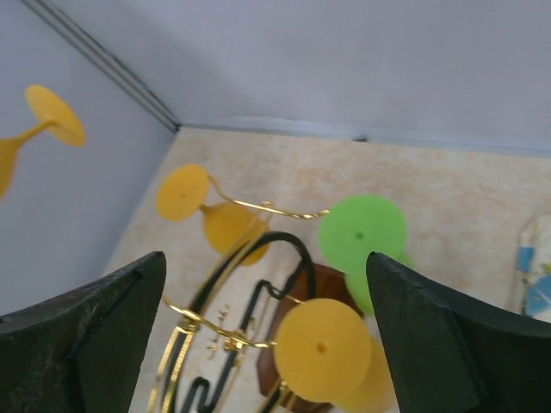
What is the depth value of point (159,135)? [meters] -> Roughly 0.931 m from the viewpoint.
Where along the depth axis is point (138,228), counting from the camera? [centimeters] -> About 81.2 cm from the camera.
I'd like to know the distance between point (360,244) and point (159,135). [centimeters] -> Looks like 79.1 cm.
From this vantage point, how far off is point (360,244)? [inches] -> Looks like 11.2 in.
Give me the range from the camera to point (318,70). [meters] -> Close to 0.552 m.
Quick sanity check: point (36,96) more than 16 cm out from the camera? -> Yes
